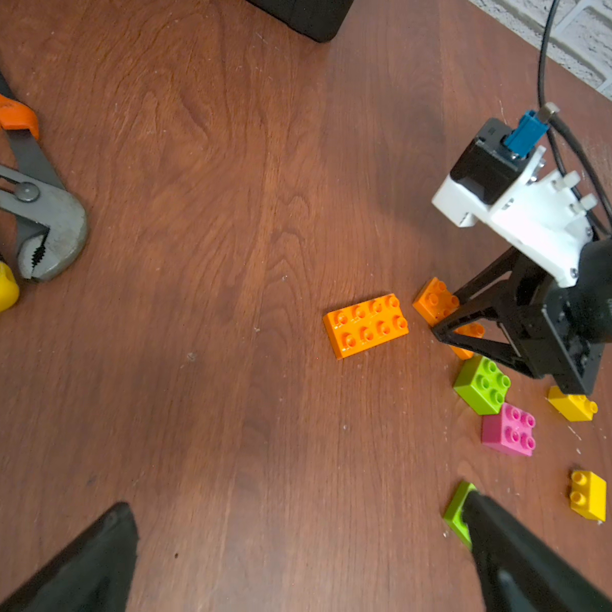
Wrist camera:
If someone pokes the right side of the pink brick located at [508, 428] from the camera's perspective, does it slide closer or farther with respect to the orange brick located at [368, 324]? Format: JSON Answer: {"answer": "closer"}
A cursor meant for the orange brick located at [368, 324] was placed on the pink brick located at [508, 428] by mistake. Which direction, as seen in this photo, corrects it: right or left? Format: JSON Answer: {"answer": "left"}
